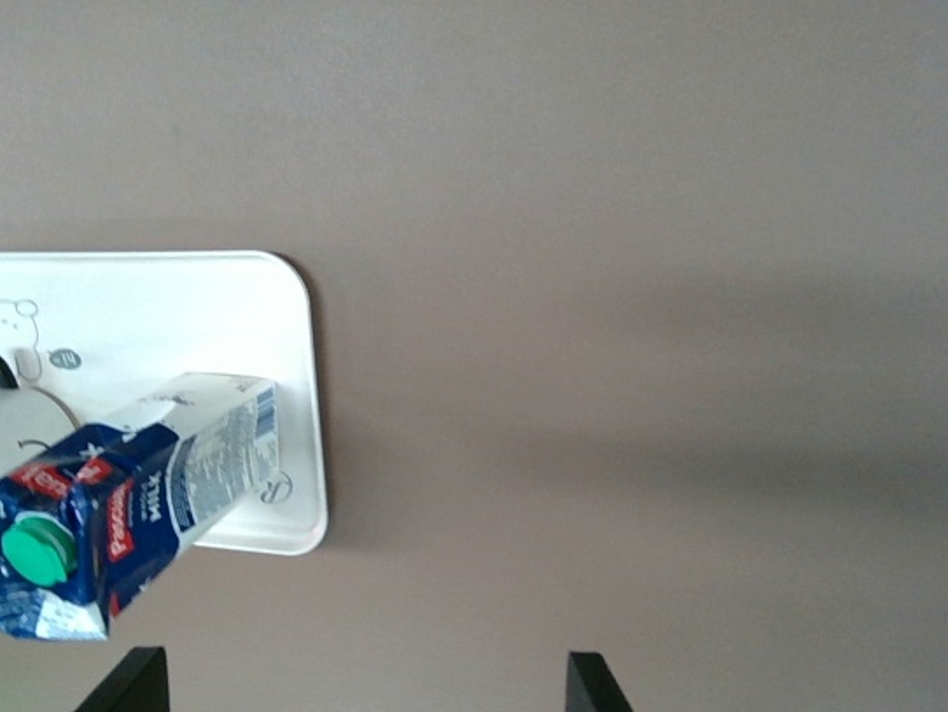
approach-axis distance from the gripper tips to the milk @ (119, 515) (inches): 6.4
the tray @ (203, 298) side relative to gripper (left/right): left
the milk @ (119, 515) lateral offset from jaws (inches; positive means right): -5.2
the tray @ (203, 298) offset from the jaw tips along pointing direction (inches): 12.0
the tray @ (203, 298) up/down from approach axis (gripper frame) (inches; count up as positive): 4.3
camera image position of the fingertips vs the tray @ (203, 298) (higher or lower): lower
